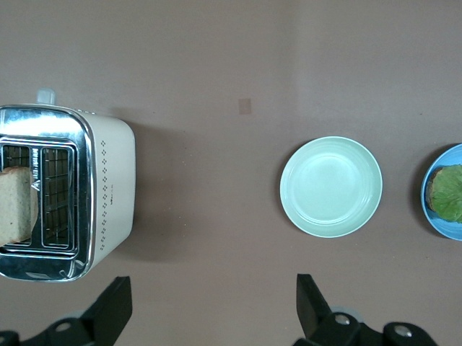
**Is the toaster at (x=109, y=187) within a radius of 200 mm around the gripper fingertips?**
No.

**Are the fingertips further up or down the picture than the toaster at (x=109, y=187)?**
Down.

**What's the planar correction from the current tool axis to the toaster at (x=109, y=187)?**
Left: 178 mm and up: 23 mm.

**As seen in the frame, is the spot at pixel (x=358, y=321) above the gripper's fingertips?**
No.

